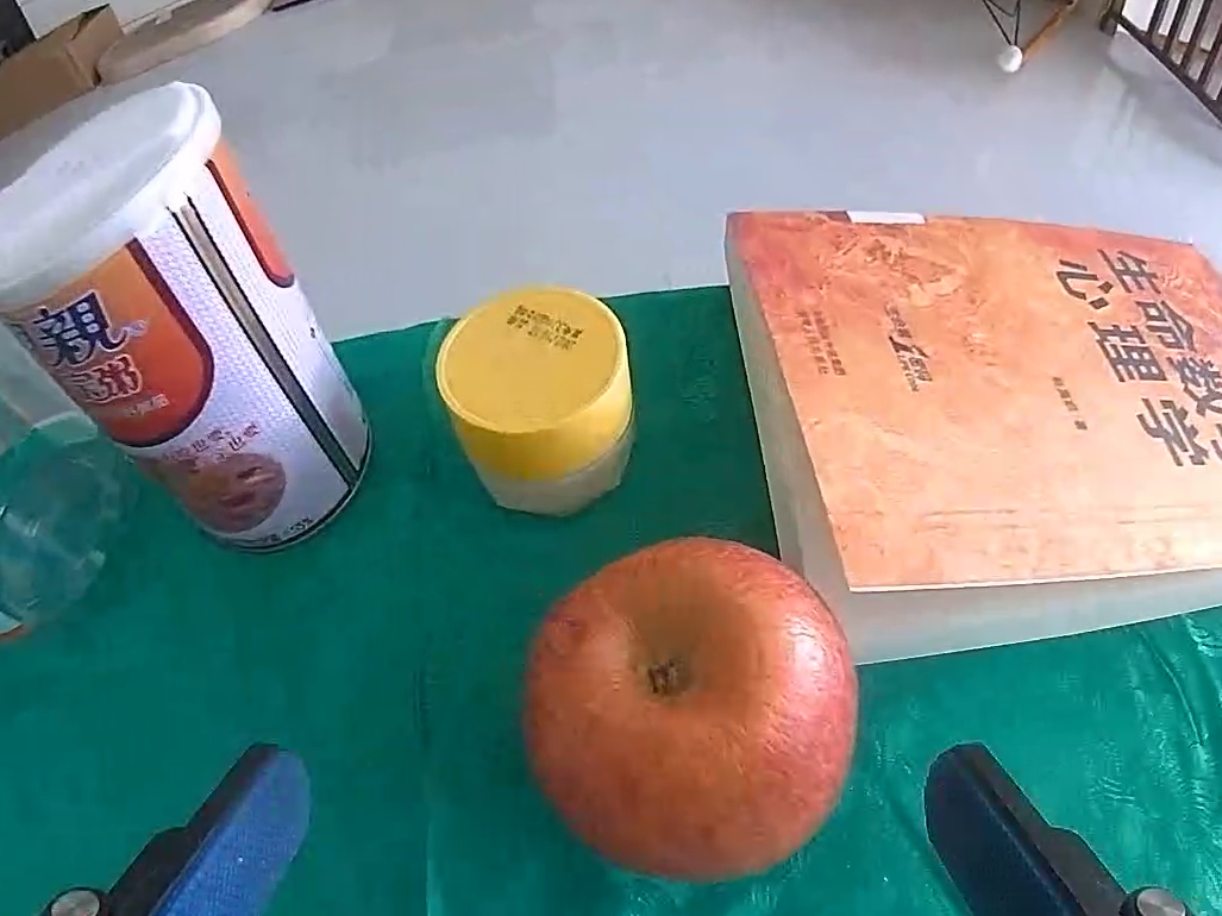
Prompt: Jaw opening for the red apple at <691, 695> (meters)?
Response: 0.062 meters

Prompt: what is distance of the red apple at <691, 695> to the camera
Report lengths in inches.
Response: 4.9 inches

